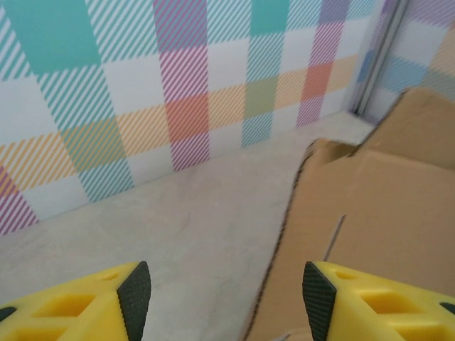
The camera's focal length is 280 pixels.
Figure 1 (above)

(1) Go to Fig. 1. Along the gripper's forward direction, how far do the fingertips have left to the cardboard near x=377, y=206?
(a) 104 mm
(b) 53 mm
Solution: (a) 104 mm
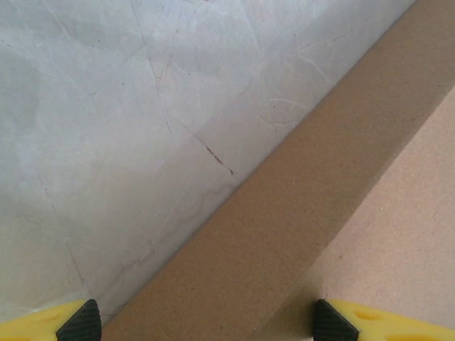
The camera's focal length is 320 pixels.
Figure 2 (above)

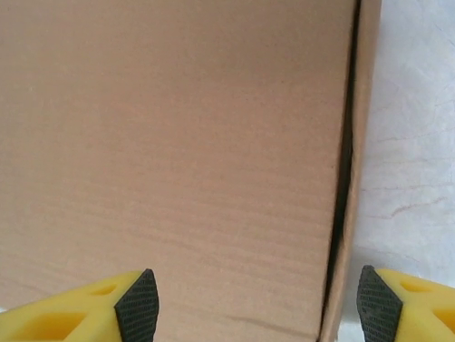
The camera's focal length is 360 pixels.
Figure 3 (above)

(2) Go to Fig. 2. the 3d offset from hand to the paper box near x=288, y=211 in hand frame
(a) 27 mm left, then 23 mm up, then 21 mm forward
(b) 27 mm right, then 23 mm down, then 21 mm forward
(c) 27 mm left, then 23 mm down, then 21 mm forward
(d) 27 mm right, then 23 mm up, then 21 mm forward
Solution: (d) 27 mm right, then 23 mm up, then 21 mm forward
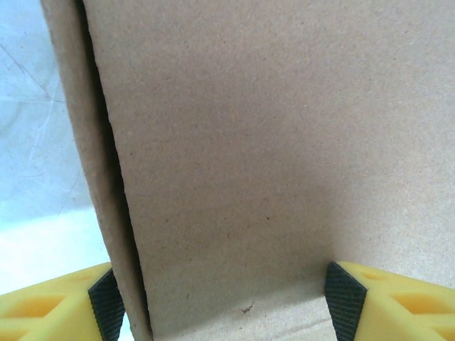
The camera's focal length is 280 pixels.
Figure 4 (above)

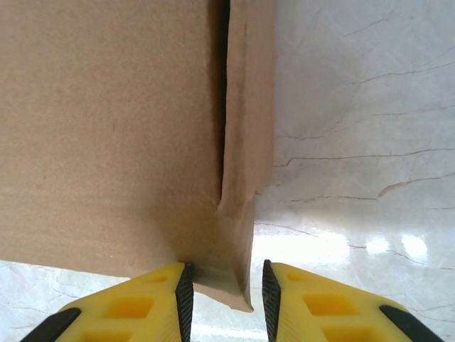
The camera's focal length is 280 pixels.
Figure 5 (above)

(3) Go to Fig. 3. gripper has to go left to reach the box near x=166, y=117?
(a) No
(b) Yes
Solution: (b) Yes
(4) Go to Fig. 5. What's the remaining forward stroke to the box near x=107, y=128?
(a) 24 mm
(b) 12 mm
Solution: (a) 24 mm
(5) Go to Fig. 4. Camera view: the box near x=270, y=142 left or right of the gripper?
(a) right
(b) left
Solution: (a) right
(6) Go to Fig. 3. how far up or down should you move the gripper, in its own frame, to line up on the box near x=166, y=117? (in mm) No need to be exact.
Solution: 10 mm up
